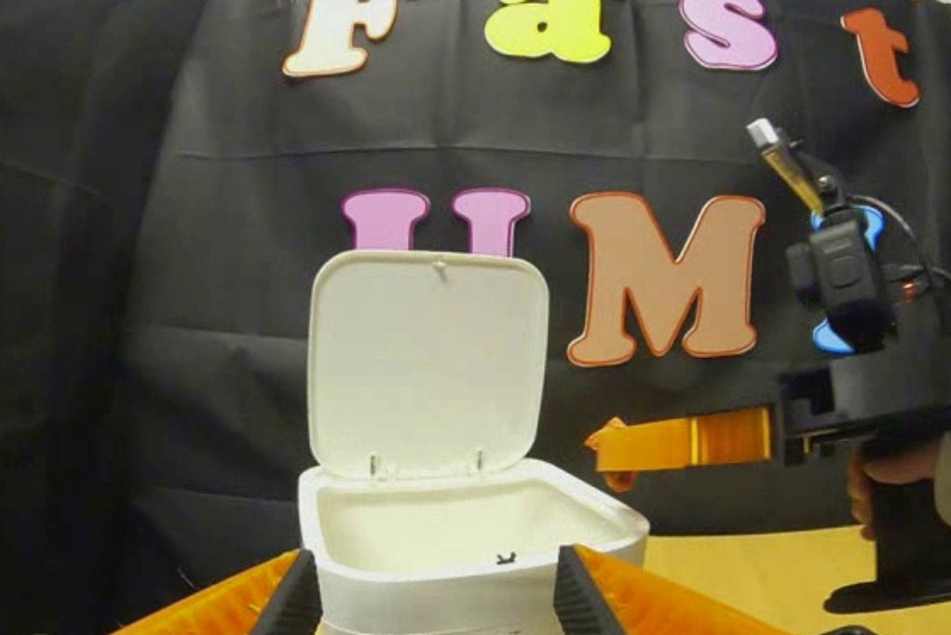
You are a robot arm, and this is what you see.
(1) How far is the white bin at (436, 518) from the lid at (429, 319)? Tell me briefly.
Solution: ~18.2 cm
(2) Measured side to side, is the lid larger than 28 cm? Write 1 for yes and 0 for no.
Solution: 0
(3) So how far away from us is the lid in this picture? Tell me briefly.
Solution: 39.0 cm from the camera.
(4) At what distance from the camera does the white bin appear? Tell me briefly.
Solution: It's roughly 39.6 cm from the lens.
